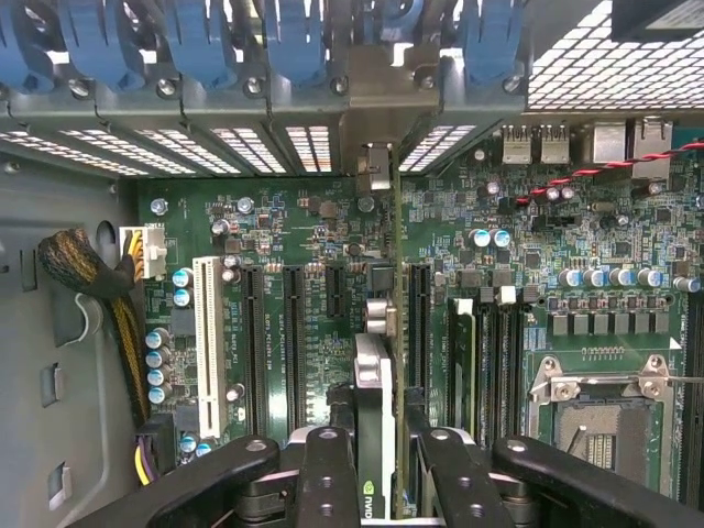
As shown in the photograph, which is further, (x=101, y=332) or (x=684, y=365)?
(x=684, y=365)

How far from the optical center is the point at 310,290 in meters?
0.214

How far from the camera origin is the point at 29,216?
0.145 m

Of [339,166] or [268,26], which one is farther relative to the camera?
[339,166]

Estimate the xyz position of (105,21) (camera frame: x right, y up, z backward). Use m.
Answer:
(-0.049, 0.050, -0.085)

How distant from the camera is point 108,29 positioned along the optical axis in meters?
0.086

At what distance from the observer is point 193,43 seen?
0.086m

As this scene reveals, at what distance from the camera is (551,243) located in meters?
0.216

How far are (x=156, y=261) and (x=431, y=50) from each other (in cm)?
15.4

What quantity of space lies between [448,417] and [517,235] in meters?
0.098

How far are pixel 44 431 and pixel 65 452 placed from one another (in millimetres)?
17

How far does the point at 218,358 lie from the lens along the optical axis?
0.678ft

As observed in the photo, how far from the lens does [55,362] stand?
0.158m

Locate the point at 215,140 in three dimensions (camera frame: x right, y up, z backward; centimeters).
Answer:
(-4.1, 3.9, -13.0)

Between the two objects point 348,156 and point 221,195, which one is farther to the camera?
point 221,195

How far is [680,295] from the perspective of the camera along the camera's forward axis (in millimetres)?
219

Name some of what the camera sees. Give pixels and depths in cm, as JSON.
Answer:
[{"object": "processor socket", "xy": [600, 413], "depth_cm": 22.0}, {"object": "green motherboard", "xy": [298, 231], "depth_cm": 21.2}, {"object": "gpu", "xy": [376, 424], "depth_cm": 14.2}]

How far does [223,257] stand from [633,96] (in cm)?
18.3
